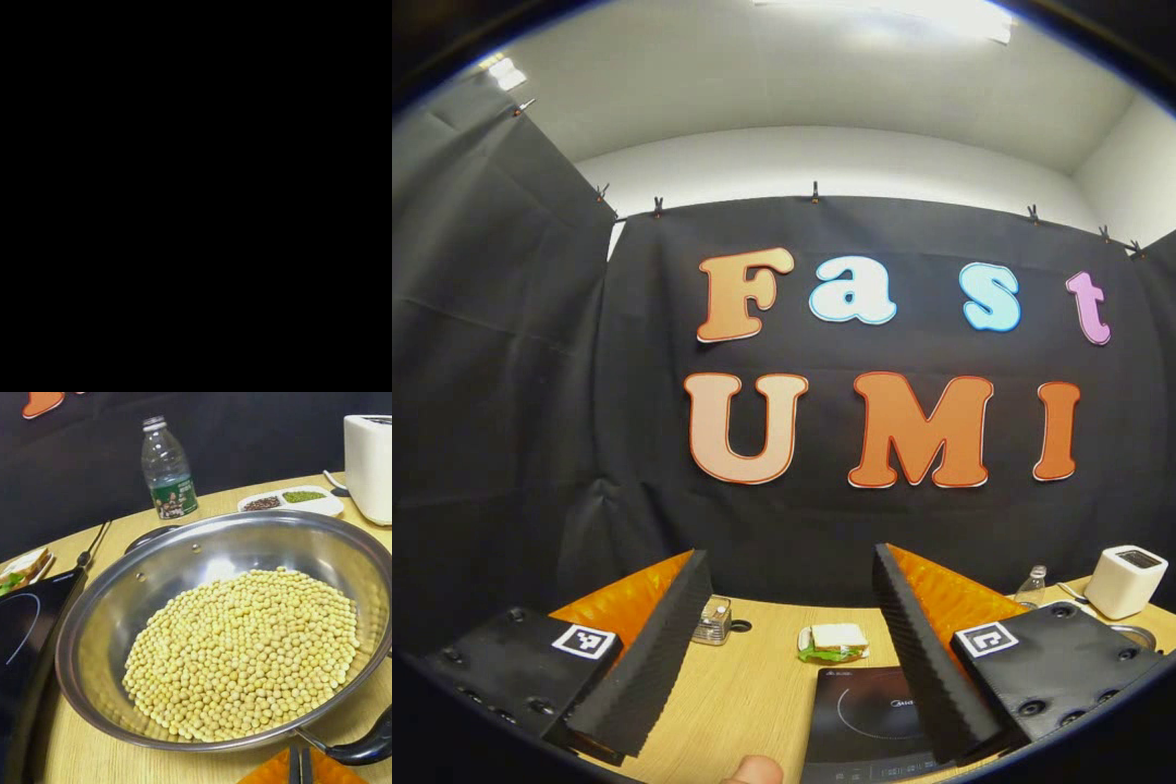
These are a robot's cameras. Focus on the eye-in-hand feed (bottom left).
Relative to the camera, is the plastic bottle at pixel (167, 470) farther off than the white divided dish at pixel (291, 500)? No.
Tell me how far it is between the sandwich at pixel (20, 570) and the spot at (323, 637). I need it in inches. Around 22.8 inches.
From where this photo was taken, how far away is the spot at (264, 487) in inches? Around 26.6 inches.
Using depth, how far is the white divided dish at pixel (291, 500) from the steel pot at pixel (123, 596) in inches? Around 14.5 inches.
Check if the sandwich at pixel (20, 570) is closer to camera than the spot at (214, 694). No.
